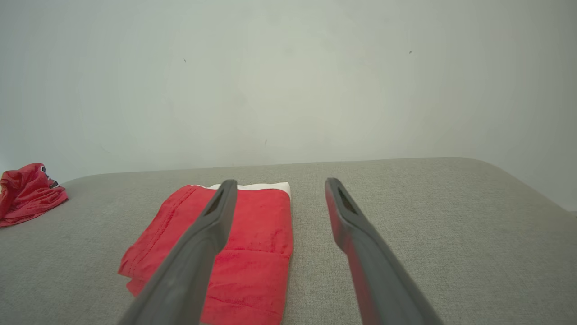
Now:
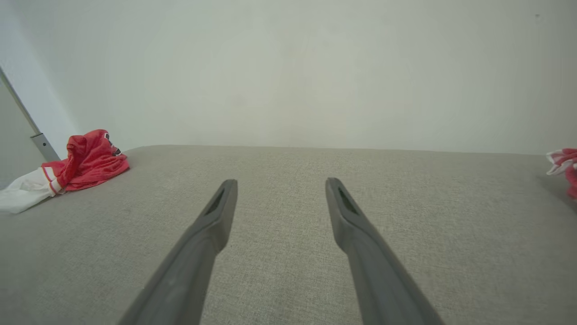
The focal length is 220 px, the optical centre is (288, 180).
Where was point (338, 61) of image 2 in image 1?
[266, 92]
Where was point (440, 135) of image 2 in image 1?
[355, 148]
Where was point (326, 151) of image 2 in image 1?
[257, 169]
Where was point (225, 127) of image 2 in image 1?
[168, 152]
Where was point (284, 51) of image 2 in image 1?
[218, 83]
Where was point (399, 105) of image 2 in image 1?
[320, 126]
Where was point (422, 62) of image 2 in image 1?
[332, 91]
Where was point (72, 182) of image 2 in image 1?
[6, 217]
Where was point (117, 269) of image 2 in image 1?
[59, 287]
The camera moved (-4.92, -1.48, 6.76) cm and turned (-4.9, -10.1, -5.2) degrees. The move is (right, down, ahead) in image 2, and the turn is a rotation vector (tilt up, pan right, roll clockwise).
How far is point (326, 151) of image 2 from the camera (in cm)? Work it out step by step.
Match in image 1: (257, 169)
Lens distortion: small
With the camera's turn undone = (257, 169) rotated by (4.9, 10.1, 5.2) degrees = (298, 149)
Disparity in x = 298 - 326 = -28 px
Pixels from centre = 298 - 288 = 10 px
Depth = (focal length * move right - pixels from centre * move ahead) / disparity = (220 * (-4.92) - 10 * 6.76) / (-28) = (-1082.4 - 67.6) / (-28) = -1150 / (-28) = 41.1 cm
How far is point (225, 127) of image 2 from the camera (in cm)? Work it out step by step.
Match in image 1: (168, 152)
Lens distortion: small
With the camera's turn undone = (168, 152) rotated by (4.9, 10.1, 5.2) degrees = (216, 127)
Disparity in x = 216 - 225 = -9 px, too small to triangulate
Depth by eye ~ 69.0 cm
